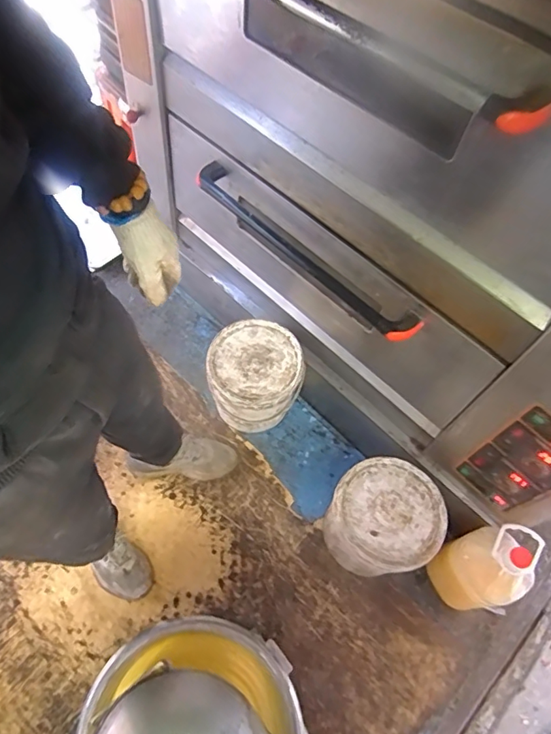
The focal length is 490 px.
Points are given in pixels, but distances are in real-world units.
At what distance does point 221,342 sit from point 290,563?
0.57 m

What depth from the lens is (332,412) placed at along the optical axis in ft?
4.51

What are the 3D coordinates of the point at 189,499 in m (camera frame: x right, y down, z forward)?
(-0.224, 0.343, 1.249)

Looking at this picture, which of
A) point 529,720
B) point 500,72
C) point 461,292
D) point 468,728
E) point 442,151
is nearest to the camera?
point 500,72

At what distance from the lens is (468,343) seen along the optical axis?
899 mm

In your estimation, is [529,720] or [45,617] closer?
[45,617]

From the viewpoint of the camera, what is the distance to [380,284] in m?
0.97

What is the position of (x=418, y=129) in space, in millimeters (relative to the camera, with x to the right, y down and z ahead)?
(204, -341, 717)

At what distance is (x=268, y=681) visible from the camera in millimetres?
864

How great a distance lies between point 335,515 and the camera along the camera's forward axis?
3.449ft

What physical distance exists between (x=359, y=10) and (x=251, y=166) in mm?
374

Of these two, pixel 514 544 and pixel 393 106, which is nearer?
pixel 393 106

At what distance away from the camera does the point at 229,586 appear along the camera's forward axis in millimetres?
1156

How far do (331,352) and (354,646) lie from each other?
27.09 inches

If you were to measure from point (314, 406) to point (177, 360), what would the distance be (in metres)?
0.42

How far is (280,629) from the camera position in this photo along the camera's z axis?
1131 mm

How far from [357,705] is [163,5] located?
1.48m

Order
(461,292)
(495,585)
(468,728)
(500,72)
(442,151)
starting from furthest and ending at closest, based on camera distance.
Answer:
1. (468,728)
2. (495,585)
3. (461,292)
4. (442,151)
5. (500,72)

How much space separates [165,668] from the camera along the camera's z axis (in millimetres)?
552

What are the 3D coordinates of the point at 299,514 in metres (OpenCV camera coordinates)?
(0.059, 0.382, 1.260)

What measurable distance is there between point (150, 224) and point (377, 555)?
0.80 metres

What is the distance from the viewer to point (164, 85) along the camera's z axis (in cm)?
105.6

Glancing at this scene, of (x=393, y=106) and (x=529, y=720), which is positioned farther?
(x=529, y=720)
